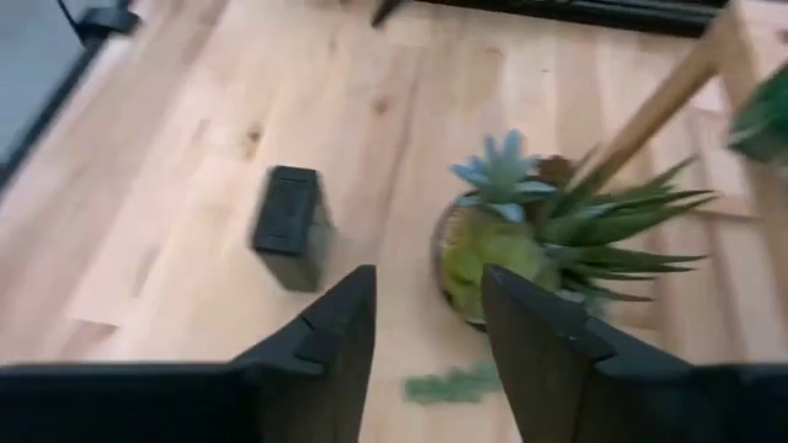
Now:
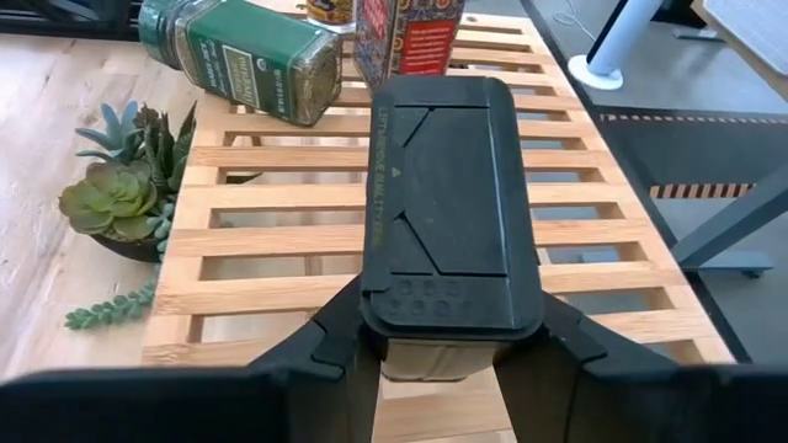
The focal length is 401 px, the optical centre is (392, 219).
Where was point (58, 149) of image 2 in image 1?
[355, 145]
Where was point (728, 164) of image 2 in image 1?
out of view
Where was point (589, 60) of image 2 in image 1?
out of view
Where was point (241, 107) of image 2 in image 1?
out of view
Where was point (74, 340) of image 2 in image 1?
[408, 412]
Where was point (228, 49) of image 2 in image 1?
out of view
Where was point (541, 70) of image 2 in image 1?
out of view
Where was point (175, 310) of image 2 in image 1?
out of view
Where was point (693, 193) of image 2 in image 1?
out of view
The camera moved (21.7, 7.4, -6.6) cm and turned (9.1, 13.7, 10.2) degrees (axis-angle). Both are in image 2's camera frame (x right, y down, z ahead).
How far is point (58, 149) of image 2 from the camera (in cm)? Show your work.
Match in image 1: (355, 145)
Lens distortion: small
With the camera's turn undone = (355, 145) rotated by (-9.1, -13.7, -10.2) degrees = (248, 224)
Parallax in x = 248 - 58 = 190 px
Pixels from centre = 248 - 392 = -144 px
Depth = (focal length · move right - pixels from centre · move ahead) / parallax = (401 · 21.7 - (-144) · (-6.6)) / 190 = (8701.7 - 950.4) / 190 = 7751.3 / 190 = 40.8 cm
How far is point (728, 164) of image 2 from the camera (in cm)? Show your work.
Match in image 1: out of view, so can't triangulate
Depth by eye ≈ 175.7 cm
